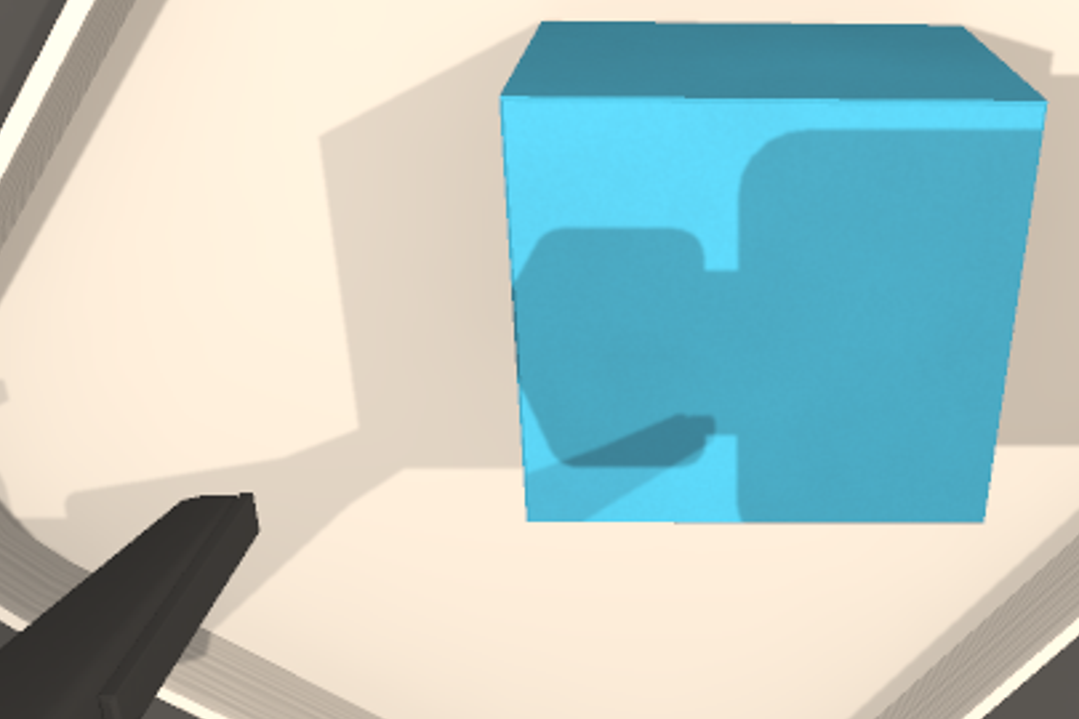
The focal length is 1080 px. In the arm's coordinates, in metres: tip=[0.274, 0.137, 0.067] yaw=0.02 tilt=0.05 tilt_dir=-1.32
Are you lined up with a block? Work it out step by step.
Block: pixel (763, 267)
Spot straight below the gripper: (705, 265)
Error right in the picture ≈ 0.007 m
Error up in the picture ≈ 0.000 m
Picture right, in the arm's axes = (cos(yaw), sin(yaw)) = (cos(0.02), sin(0.02)) = (1.000, 0.020)
Picture up, in the arm's axes = (-sin(yaw), cos(yaw)) = (-0.020, 1.000)
Move = error right × picture right + error up × picture up = 0.007 × (1.000, 0.020) + 0.000 × (-0.020, 1.000) = (0.007, 0.000) m
Target = tip + move = (0.274, 0.137) + (0.007, 0.000) = (0.281, 0.137) m
Distance to move = √(0.007² + 0.000²) = 0.007 m
Lined up (within 0.02 m)? 0.007 < 0.02, so yes
